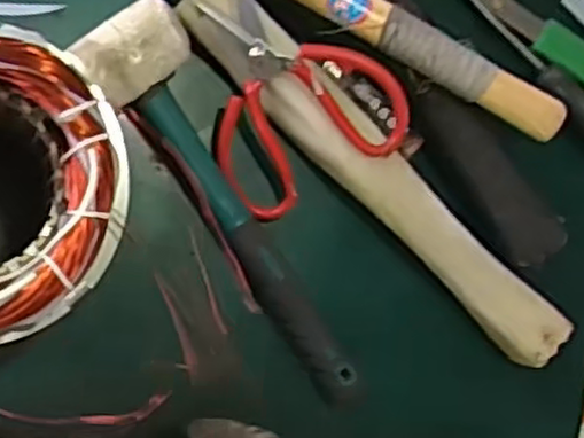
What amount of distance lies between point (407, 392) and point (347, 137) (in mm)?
198

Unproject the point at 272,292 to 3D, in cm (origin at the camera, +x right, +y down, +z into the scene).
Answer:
(-1.4, 4.7, 53.4)

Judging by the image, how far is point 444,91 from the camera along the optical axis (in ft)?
1.864

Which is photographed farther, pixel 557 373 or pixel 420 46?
pixel 557 373

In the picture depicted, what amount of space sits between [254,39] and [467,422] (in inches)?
12.04

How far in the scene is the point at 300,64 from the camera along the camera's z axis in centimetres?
52.6

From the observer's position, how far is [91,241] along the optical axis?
0.356m

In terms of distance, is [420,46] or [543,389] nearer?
[420,46]

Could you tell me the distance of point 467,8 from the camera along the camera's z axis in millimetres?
599

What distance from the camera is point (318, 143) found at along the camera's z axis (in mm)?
547

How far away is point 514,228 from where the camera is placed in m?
0.581

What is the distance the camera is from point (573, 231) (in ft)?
1.981

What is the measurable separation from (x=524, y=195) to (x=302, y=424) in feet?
0.714

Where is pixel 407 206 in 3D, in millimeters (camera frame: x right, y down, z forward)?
(72, -7, 563)

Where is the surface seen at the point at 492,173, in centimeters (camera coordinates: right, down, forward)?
(12.7, -2.8, 57.9)

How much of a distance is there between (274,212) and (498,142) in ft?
0.497

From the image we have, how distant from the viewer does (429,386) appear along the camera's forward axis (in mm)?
616

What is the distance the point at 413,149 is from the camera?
57.9cm

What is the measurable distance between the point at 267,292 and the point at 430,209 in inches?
4.64
